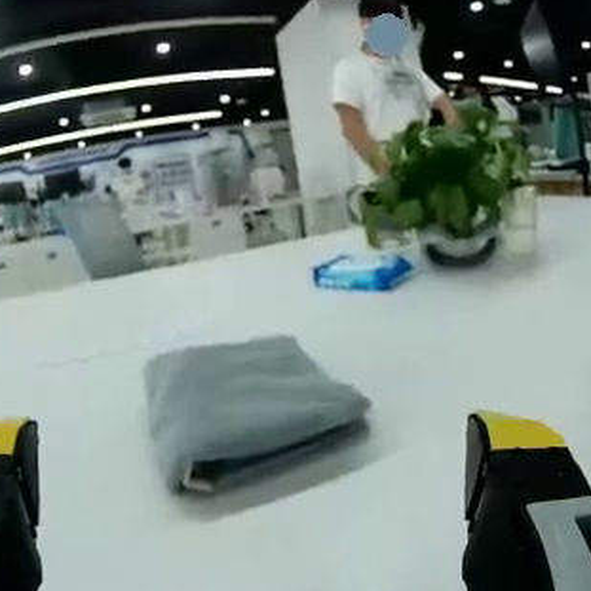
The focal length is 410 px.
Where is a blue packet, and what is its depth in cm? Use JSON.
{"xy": [363, 270], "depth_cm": 70.2}
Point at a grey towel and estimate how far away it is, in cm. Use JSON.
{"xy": [249, 407], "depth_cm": 30.9}
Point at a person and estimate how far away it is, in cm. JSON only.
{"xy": [382, 94], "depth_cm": 161.9}
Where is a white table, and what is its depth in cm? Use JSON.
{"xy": [553, 333], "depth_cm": 38.6}
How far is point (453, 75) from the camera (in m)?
5.042
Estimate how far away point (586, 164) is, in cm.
140.1
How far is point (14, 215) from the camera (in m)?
4.842
